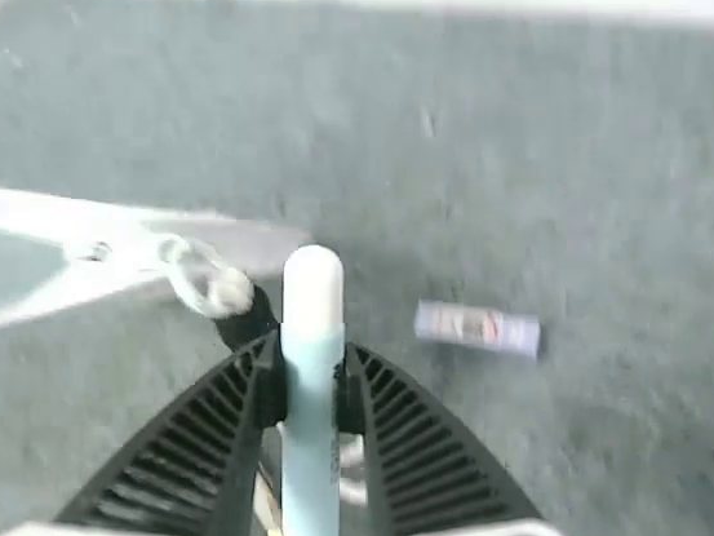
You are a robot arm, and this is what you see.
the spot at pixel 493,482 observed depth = 9.0 centimetres
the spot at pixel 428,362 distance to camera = 34.5 centimetres
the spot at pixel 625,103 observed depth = 40.6 centimetres
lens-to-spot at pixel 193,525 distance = 8.1 centimetres
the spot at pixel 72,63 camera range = 61.2 centimetres
